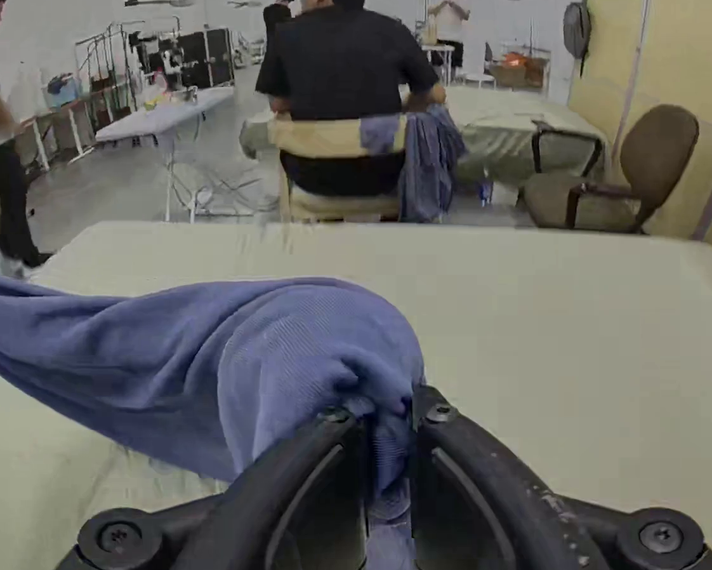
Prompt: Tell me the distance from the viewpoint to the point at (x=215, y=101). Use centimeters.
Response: 139

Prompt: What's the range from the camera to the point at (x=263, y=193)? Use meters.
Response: 2.23

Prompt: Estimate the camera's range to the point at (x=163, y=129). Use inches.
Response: 46

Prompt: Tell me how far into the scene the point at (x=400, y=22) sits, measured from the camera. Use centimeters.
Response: 91

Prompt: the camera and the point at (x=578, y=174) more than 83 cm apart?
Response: Yes

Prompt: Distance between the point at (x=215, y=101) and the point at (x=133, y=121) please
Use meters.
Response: 0.39

